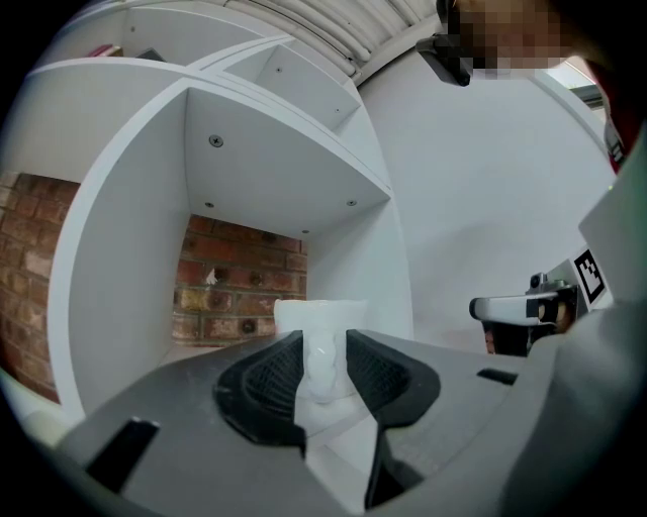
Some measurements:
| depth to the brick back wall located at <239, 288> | 327 mm |
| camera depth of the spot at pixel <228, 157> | 129 mm |
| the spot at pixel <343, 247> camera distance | 273 mm |
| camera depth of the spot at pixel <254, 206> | 222 mm |
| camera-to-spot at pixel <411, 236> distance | 512 mm |
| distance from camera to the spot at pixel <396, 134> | 607 mm |
